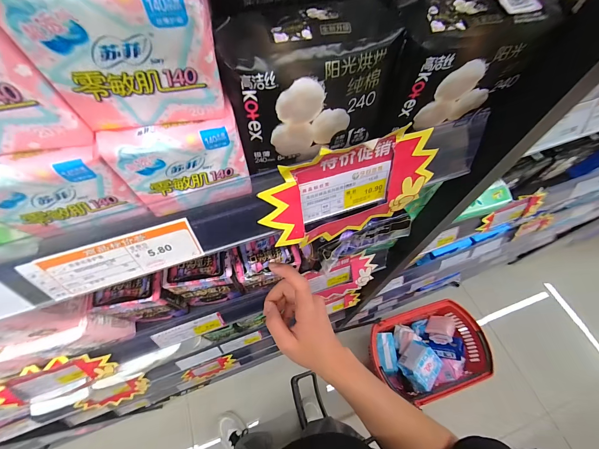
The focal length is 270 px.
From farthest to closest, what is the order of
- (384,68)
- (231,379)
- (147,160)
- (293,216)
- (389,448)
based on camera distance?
(231,379)
(389,448)
(293,216)
(384,68)
(147,160)

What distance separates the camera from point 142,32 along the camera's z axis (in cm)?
10.4

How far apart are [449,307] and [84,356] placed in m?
1.372

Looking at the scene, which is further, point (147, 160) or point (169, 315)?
point (169, 315)

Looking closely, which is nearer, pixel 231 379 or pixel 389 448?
pixel 389 448

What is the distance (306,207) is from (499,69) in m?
0.156

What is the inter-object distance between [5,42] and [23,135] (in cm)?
4.4

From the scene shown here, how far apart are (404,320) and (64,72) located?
1427mm

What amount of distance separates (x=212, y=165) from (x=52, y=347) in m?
0.302

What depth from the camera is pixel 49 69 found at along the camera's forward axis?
0.110 m

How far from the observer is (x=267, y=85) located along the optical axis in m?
0.144

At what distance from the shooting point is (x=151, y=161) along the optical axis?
5.75 inches

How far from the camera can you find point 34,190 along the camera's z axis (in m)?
0.143

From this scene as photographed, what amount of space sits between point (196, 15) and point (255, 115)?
60mm

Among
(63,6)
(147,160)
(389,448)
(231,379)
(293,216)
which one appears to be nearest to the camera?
(63,6)

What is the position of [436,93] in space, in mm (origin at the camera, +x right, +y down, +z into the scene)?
(91, -87, 178)

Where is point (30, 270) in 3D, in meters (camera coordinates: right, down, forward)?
(-0.170, 0.029, 0.171)

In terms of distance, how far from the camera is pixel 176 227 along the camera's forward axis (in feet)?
0.611

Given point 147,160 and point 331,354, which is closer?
point 147,160

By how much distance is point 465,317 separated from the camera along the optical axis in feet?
4.082

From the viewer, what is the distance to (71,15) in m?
0.094

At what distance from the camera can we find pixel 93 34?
3.99 inches

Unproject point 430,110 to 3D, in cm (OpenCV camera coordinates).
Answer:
(9.3, -8.1, 19.2)
